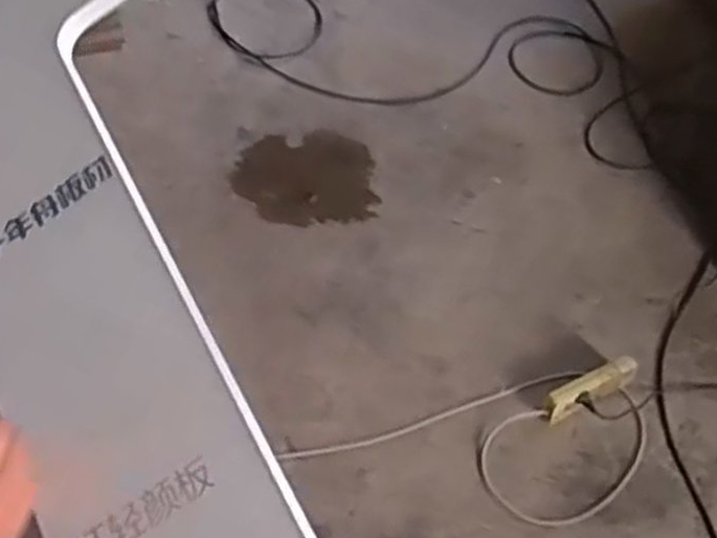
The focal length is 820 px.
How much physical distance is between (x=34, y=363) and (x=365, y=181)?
5.021 ft

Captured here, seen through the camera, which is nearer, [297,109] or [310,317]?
[310,317]

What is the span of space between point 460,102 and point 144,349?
1.887 m

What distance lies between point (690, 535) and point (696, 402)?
0.305 meters

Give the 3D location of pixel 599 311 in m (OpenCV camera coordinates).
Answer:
(0.554, 0.097, 1.915)

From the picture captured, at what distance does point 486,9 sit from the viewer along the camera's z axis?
261.3 cm

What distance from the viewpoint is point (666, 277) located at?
203.0 cm

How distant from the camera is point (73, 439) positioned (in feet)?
2.062

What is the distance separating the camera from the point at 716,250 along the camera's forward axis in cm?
211.8

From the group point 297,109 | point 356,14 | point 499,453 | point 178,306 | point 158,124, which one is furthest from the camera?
point 356,14

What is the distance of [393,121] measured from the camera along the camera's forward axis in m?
2.302

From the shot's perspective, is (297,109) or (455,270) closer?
(455,270)

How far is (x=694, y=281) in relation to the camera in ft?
6.705

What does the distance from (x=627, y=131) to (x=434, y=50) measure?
62.1cm

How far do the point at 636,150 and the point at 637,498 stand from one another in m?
1.013

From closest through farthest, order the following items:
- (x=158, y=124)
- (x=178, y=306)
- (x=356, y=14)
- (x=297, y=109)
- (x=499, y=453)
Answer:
(x=178, y=306) < (x=499, y=453) < (x=158, y=124) < (x=297, y=109) < (x=356, y=14)

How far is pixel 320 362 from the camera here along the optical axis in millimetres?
1776

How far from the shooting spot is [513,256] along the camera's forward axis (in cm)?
201.0

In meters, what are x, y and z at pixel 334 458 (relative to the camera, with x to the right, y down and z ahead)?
(-0.049, 0.385, 1.680)

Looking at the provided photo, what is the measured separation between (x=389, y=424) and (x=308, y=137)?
2.757ft

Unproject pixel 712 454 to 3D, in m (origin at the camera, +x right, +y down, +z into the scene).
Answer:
(0.741, 0.389, 1.755)

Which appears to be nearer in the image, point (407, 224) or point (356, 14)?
point (407, 224)

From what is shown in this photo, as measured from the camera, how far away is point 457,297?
6.325 ft
